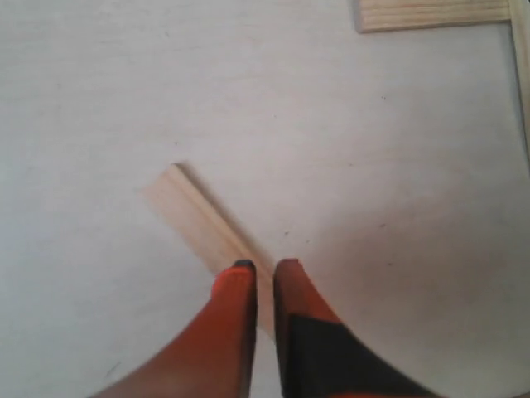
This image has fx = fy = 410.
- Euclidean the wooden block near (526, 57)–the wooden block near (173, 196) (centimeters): 19.8
